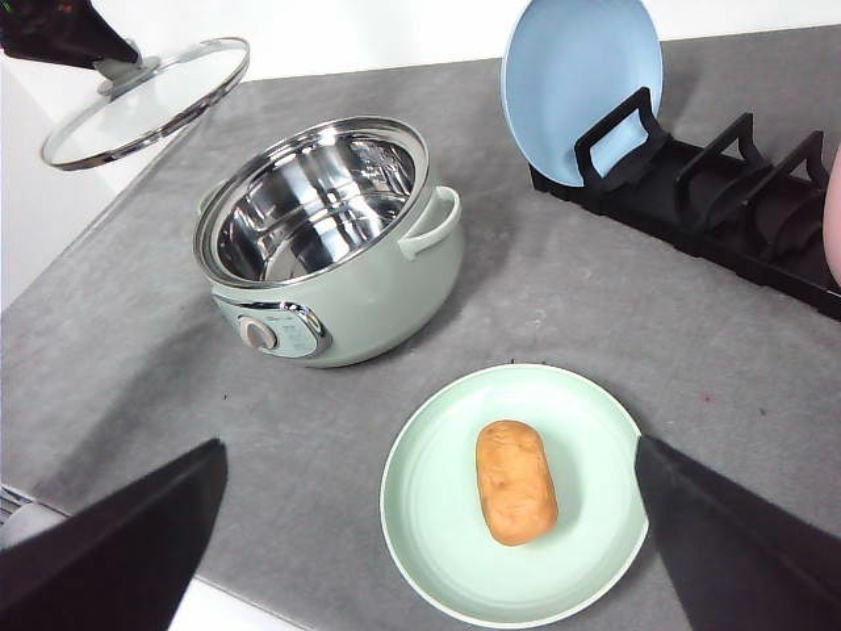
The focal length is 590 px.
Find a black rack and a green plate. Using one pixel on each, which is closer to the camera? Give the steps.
Black rack: pixel (740, 213), depth ≈ 48.8 cm
Green plate: pixel (486, 584), depth ≈ 41.3 cm
Compare the depths: 41.3 < 48.8
Closer to the camera: green plate
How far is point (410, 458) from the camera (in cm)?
48.3
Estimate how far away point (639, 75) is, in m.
0.623
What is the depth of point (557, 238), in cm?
61.3
